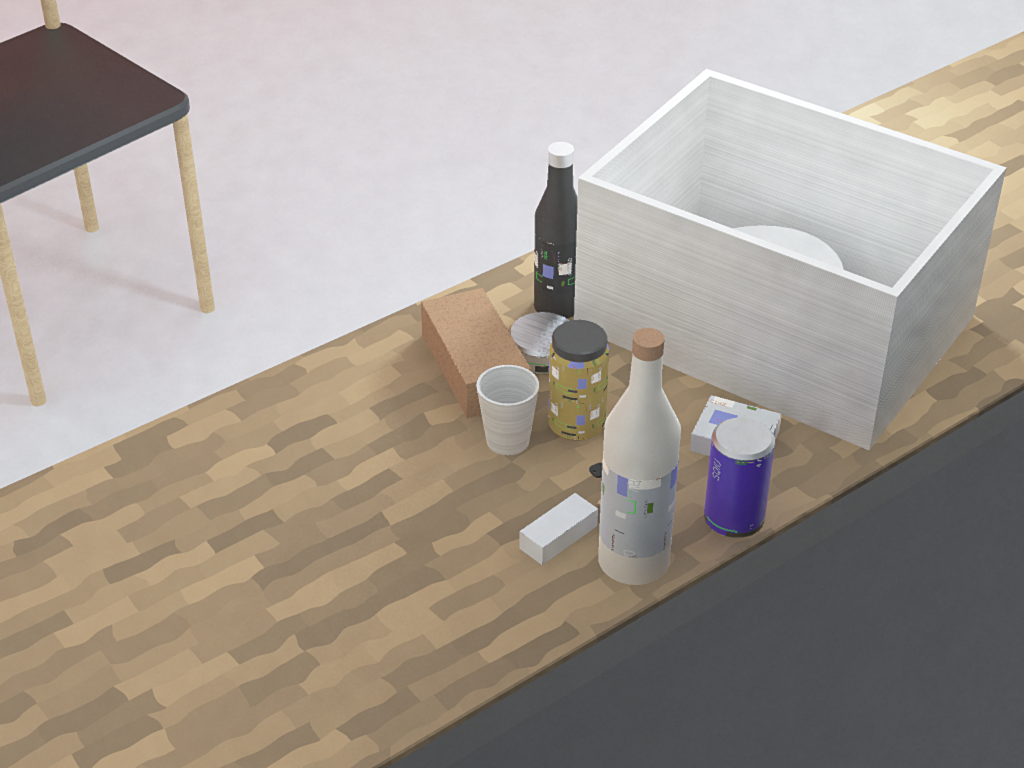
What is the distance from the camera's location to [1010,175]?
2.381 m

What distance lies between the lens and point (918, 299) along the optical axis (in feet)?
6.183

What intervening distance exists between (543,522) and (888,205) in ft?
2.076

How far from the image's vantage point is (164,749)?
1.629 metres

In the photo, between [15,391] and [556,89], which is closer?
[15,391]

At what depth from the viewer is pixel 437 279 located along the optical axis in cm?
335.4

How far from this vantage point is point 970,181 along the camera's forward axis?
202.2cm

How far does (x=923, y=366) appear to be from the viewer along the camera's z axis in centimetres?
201.8

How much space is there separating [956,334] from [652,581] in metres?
0.567

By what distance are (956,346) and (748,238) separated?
0.367 metres

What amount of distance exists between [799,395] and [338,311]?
1.475m

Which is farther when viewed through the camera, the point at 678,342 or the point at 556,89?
the point at 556,89

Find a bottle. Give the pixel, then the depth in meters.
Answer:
(639, 471), 1.687 meters

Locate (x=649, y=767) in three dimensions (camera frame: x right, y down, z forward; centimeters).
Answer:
(9.1, 25.2, 112.8)

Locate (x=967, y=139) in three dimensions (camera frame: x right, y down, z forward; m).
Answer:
(0.652, -0.350, 2.452)

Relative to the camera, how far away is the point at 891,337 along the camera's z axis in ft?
6.066

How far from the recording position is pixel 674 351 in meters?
2.044

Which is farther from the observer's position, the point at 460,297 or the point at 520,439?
the point at 460,297
